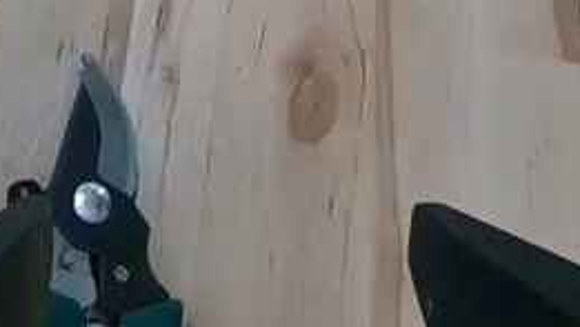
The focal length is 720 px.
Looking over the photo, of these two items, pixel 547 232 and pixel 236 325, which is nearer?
pixel 236 325

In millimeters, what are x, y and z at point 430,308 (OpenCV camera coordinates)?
(19, 20, 105)

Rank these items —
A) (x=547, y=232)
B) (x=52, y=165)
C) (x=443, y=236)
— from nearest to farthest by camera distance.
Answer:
(x=443, y=236)
(x=52, y=165)
(x=547, y=232)

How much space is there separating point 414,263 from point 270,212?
0.407ft

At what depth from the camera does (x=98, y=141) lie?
0.211 m

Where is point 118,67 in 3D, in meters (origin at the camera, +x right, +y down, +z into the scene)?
(-0.056, -0.031, 0.230)

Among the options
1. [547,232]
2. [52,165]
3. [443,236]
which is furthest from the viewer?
[547,232]

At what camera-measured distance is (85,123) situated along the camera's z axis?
0.694 ft

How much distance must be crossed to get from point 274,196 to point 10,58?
0.314ft

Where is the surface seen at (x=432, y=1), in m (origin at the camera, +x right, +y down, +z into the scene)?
(0.052, -0.062, 0.281)

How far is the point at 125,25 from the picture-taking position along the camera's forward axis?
0.235 meters

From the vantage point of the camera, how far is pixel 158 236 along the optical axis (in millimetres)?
218

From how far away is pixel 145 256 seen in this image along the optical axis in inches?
8.13

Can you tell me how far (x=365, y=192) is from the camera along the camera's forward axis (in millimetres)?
247

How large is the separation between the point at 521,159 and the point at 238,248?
111mm

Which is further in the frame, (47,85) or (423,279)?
(47,85)

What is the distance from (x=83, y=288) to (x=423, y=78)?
14.4cm

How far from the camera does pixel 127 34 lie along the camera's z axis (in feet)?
0.769

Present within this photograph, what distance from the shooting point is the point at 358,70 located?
261mm

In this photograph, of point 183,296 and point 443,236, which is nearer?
point 443,236

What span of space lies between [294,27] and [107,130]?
0.080 m

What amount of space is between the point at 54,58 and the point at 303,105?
0.085 meters

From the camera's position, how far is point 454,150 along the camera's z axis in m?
0.264
